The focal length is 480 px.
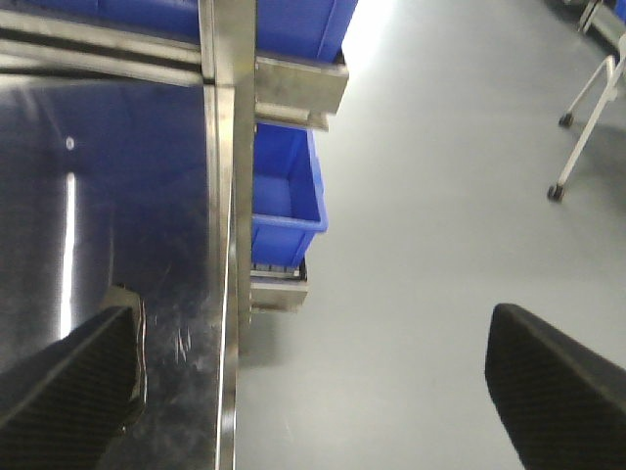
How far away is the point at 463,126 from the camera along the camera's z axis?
7.097 ft

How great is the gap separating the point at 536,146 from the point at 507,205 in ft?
1.548

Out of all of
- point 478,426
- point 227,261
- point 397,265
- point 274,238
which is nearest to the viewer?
point 227,261

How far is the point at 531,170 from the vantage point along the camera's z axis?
200.2cm

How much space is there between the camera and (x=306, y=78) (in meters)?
0.664

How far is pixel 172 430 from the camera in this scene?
31.9cm

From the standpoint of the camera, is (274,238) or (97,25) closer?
(97,25)

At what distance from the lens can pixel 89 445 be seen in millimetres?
96

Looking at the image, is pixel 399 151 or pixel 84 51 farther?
pixel 399 151

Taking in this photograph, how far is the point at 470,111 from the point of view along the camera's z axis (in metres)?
2.263

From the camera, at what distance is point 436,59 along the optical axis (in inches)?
101.60

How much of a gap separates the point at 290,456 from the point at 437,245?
2.806 feet

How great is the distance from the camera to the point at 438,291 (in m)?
1.503

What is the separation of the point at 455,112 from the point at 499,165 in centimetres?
38.2

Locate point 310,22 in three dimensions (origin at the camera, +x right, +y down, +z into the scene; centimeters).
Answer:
(-0.3, -26.9, 65.5)

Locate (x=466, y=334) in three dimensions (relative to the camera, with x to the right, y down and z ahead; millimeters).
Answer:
(444, 330, 1404)

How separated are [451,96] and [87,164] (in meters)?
2.138

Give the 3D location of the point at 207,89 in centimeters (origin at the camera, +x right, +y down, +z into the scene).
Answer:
(-12.7, -15.9, 58.8)

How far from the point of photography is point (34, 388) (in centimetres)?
7.9

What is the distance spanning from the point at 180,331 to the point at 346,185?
1.448 metres

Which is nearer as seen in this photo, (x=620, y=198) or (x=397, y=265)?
(x=397, y=265)

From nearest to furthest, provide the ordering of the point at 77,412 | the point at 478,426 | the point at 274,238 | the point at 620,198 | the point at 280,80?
the point at 77,412 → the point at 280,80 → the point at 274,238 → the point at 478,426 → the point at 620,198

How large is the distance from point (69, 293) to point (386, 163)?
1634 millimetres
